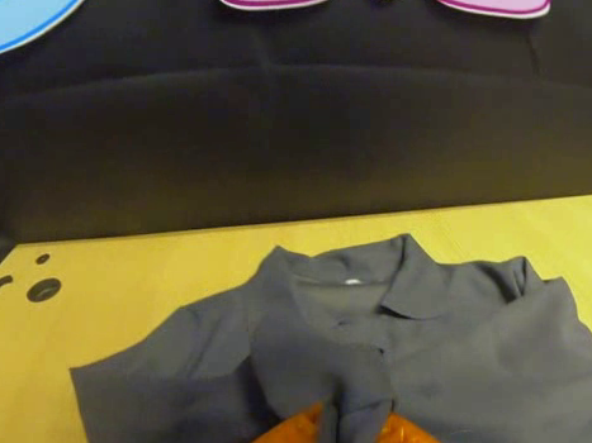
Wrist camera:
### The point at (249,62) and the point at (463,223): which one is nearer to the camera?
the point at (249,62)

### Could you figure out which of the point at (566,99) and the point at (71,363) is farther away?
the point at (566,99)

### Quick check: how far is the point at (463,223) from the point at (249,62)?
36.3 cm

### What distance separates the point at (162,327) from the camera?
35.9 cm

